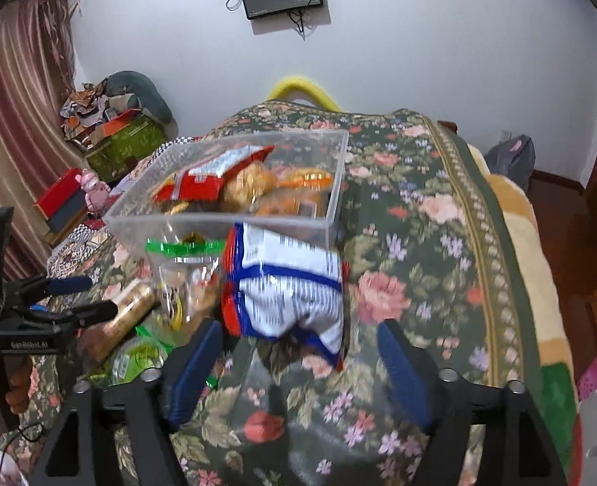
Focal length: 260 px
Input: At what distance from the camera does the spot at pixel (157,105) appear? Reply in plain English.
Output: Roughly 132.9 centimeters from the viewpoint.
Input: What's the range from the camera to the spot at pixel (208,468)? Reply in plain English.
Output: 11.1 centimeters or so.
Input: Am I right that the spot at pixel (201,465) is closer to the camera than the spot at pixel (113,201), or not? Yes or no?
Output: yes
Input: Compared with the spot at pixel (301,109), is the spot at pixel (213,84) closer to the camera? Yes or no?
Output: no
Input: Please tell me the depth of the spot at pixel (164,452) as seen from the camera. Reply in plain English.
Output: Roughly 4.0 centimeters.
Input: Determine the distance from the spot at pixel (201,465) to the spot at pixel (164,452). Reply in plain English.
Output: My estimate is 12.1 centimeters.
Input: I need the actual distance from the spot at pixel (208,468) to the spot at pixel (213,84), not the on-screen one. Reply in plain English.
Output: Just about 168.1 centimeters.
